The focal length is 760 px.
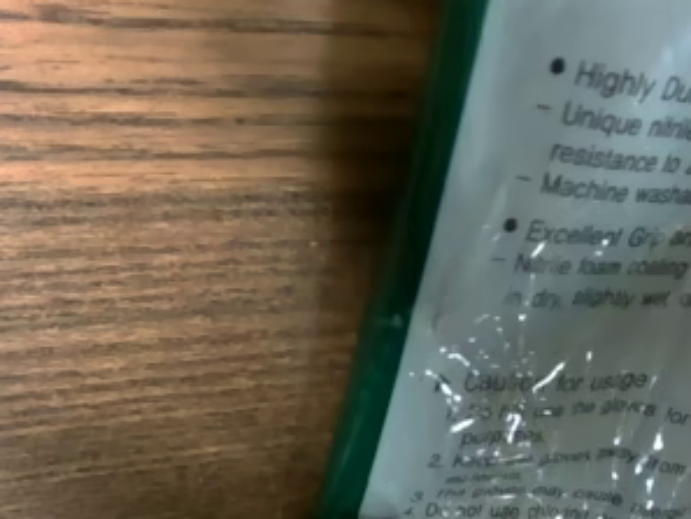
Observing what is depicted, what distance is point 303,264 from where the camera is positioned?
3.25 inches

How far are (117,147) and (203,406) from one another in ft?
0.10

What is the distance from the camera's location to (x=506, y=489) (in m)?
0.09

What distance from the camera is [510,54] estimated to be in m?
0.07

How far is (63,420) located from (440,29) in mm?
57

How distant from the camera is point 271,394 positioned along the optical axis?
87mm

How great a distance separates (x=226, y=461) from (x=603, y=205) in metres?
0.05

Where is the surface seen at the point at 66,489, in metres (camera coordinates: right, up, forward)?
(-0.032, -0.026, 0.083)

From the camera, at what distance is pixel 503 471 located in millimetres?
90

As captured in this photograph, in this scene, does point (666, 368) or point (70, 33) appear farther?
point (666, 368)

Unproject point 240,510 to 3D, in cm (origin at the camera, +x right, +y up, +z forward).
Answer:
(-1.3, -3.1, 9.1)

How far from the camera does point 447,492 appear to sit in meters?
0.09

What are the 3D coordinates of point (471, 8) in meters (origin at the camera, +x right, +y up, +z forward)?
(0.012, 0.024, 0.073)

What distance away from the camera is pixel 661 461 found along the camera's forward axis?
3.81 inches

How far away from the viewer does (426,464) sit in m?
0.09

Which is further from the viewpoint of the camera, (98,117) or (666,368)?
(666,368)

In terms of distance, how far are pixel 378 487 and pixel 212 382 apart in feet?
0.08

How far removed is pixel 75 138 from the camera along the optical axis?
71mm
